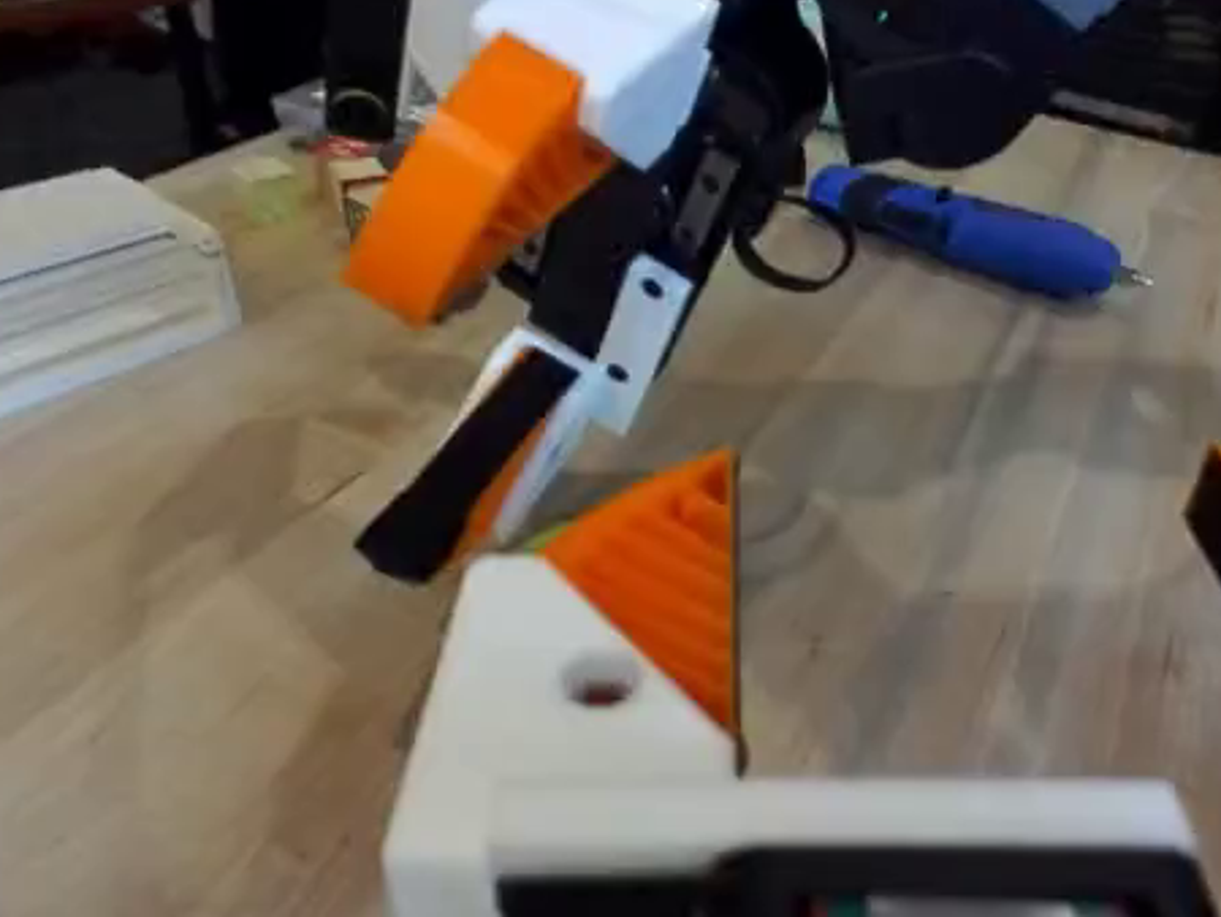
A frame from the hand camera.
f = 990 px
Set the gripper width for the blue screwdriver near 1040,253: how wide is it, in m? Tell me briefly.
The blue screwdriver near 1040,253 is roughly 0.043 m across.
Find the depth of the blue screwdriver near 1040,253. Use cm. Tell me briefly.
Relative to the camera, the blue screwdriver near 1040,253 sits at a depth of 60.2 cm.
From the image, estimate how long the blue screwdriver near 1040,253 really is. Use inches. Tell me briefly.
Lengthwise, the blue screwdriver near 1040,253 comes in at around 9.1 in.
